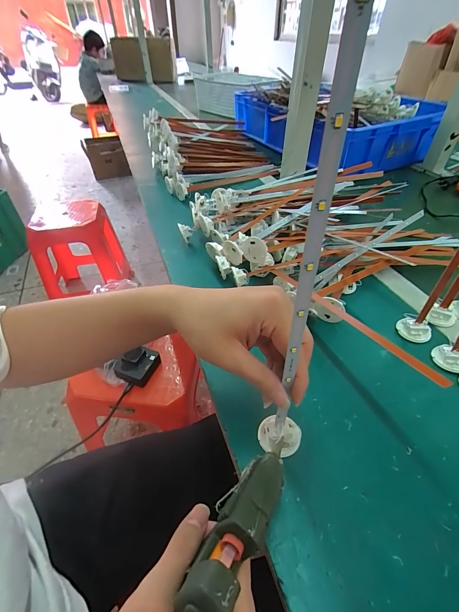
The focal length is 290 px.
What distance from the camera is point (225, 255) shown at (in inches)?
17.47

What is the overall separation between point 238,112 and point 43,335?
1107 millimetres

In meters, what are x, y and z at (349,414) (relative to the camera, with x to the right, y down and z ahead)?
(0.121, 0.109, 0.293)

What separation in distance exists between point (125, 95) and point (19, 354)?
2.493 m

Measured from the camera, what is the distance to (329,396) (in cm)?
30.8

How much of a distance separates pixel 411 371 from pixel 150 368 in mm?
484

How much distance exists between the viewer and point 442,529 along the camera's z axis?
0.740 ft

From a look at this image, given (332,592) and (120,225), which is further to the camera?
(120,225)

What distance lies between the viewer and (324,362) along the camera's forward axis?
0.338 metres

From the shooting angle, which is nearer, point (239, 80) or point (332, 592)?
point (332, 592)

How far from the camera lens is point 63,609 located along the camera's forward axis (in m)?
0.267

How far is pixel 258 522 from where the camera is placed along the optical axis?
0.578 feet

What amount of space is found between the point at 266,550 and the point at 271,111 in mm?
1008

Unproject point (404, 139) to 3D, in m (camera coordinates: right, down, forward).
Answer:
(0.442, -0.422, 0.737)

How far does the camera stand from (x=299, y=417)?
292mm

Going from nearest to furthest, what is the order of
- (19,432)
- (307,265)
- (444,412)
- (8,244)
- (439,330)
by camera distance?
(307,265) → (444,412) → (439,330) → (19,432) → (8,244)

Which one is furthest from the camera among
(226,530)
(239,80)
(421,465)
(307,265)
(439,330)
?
(239,80)

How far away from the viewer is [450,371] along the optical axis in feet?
1.059

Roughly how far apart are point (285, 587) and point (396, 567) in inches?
3.20

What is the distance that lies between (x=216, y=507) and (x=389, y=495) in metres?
0.147

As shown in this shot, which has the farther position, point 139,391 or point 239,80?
point 239,80

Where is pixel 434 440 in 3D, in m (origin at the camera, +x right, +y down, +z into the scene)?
(0.193, 0.126, 0.273)

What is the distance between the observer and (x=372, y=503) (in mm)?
238
